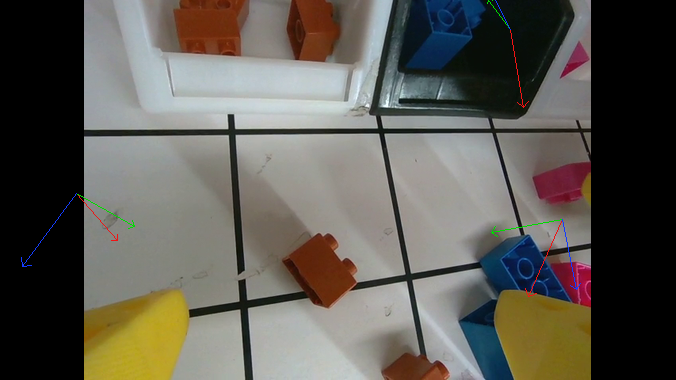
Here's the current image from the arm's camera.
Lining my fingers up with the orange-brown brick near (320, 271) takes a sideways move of 0.4 inches to the left.
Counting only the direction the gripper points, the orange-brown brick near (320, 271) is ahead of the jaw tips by 1.9 inches.
